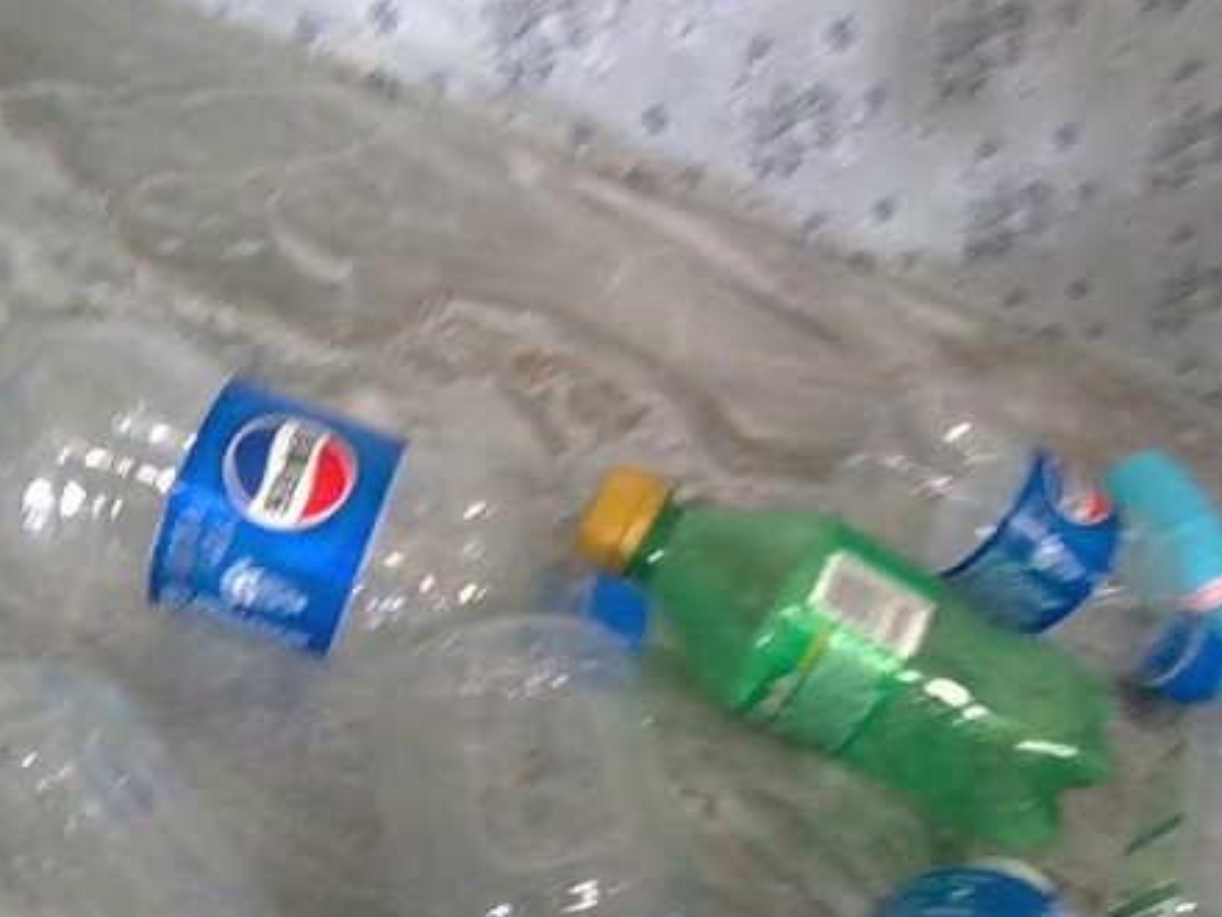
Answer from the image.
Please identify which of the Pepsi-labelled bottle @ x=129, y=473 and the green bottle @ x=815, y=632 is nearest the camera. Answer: the Pepsi-labelled bottle
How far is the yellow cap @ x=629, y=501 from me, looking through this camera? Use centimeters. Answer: roughly 29.5 cm
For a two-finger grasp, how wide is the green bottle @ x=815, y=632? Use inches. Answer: roughly 2.3 in
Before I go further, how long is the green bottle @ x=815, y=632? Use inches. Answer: roughly 6.2 in
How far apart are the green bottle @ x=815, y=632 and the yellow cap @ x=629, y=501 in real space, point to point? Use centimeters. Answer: roughly 6.2 cm
